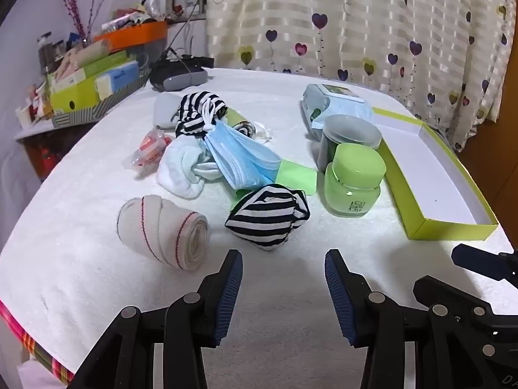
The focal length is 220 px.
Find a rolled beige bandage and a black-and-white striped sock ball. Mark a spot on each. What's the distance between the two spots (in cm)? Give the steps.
Rolled beige bandage: pixel (163, 233), depth ≈ 13.4 cm
Black-and-white striped sock ball: pixel (269, 218), depth ≈ 17.0 cm
Gap in the image plane ≈ 7.2 cm
Depth gap = 17.0 - 13.4 = 3.6 cm
Total distance = √(gap in the image plane² + depth gap²) = √(7.2² + 3.6²) = 8.0 cm
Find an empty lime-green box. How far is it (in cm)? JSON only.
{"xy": [436, 185], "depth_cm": 27.5}
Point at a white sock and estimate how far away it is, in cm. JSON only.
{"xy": [180, 167], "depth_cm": 19.4}
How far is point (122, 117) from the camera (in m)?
0.34
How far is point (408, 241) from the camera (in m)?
0.20
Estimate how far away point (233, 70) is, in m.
0.56
